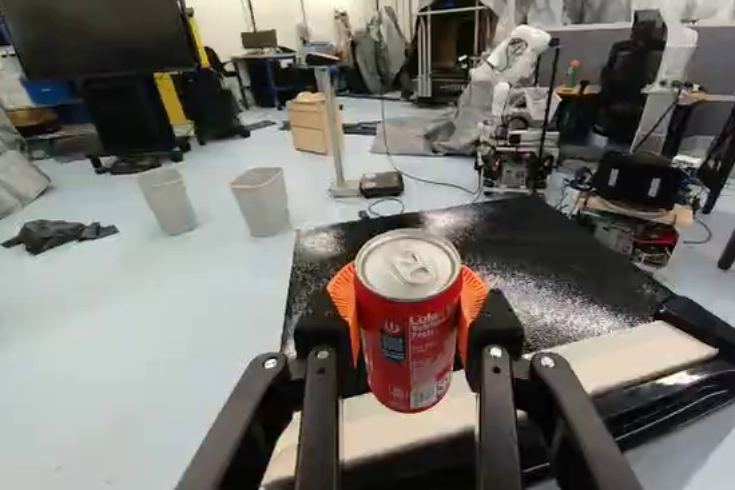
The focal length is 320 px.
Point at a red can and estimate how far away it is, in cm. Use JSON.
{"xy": [406, 269], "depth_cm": 16.3}
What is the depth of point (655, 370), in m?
0.30
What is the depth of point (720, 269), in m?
1.67
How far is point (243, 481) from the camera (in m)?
0.10
